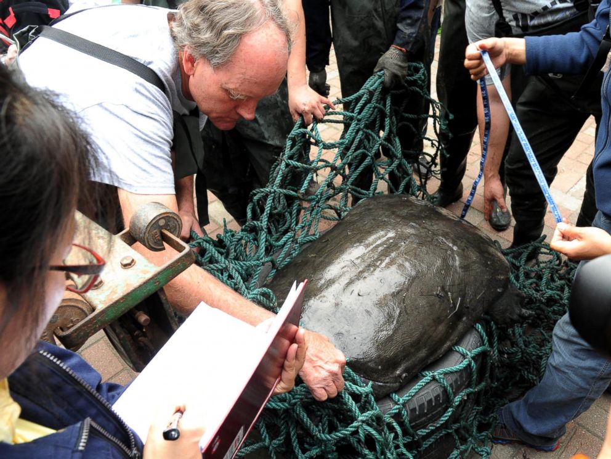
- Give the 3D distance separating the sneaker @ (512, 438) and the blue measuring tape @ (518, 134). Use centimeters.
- 92.4 cm
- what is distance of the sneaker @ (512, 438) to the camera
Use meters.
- 2.145 m
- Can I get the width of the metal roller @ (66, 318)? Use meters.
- 0.109 m
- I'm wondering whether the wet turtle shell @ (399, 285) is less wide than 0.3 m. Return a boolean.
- false
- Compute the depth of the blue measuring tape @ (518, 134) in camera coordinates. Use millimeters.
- 1899 mm
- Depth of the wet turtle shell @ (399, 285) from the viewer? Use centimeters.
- 182.9 cm
